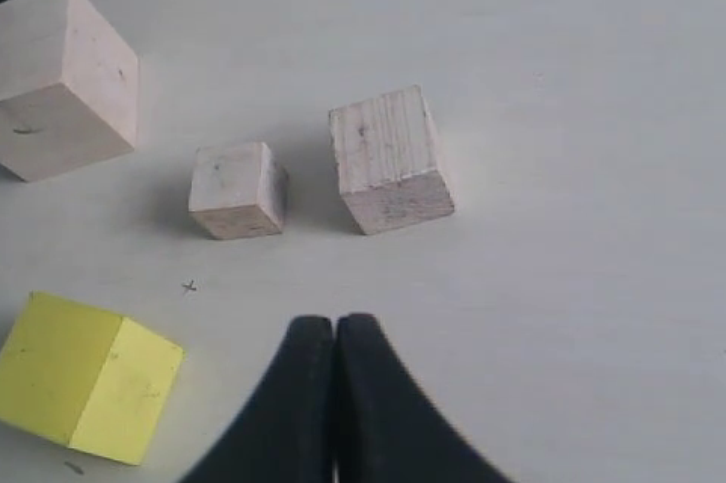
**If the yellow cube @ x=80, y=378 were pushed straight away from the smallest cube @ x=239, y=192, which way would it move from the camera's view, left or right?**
left

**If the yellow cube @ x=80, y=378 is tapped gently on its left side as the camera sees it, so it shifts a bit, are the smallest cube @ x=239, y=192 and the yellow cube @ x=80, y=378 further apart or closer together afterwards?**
closer together

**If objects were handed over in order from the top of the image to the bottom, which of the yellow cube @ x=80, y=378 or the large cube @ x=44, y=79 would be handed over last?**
the yellow cube

